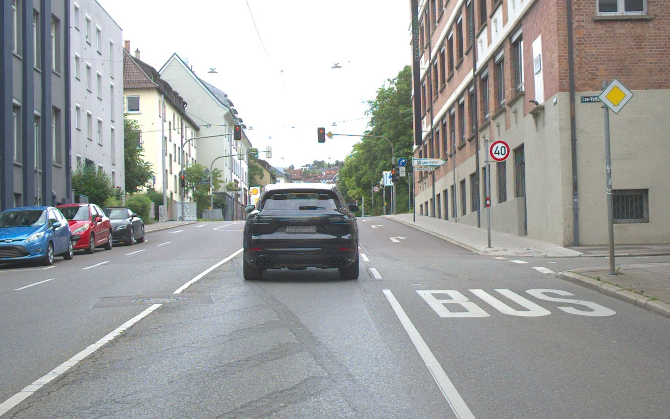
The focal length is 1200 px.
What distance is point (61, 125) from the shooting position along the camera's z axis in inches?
1853

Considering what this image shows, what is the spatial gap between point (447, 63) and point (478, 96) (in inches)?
627

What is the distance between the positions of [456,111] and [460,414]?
5339 centimetres

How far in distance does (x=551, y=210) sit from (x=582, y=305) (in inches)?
750

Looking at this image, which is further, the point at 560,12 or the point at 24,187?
the point at 24,187

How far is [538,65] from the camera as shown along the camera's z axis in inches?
1433

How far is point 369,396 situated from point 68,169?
41.5 meters

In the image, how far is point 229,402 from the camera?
8.76 meters

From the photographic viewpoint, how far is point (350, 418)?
8084 millimetres

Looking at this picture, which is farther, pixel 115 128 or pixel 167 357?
pixel 115 128

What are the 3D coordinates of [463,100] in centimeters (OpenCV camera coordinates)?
(609, -514, 5725)

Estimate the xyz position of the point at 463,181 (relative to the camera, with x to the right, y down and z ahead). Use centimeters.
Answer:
(623, -137, 5856)

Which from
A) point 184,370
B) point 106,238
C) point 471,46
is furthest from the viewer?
point 471,46

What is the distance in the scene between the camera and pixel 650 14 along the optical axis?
31.6 m

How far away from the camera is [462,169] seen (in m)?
58.2

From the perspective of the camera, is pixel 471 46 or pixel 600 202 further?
pixel 471 46

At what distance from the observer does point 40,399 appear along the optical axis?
29.3 ft

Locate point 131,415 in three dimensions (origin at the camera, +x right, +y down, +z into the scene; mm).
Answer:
(-1414, 1418, 8354)

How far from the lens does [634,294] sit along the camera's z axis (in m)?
16.1

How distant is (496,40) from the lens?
45336 mm

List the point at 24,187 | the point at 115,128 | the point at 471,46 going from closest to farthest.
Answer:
the point at 24,187
the point at 471,46
the point at 115,128

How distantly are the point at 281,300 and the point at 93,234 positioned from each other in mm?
18673

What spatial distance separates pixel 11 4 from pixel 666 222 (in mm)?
22644
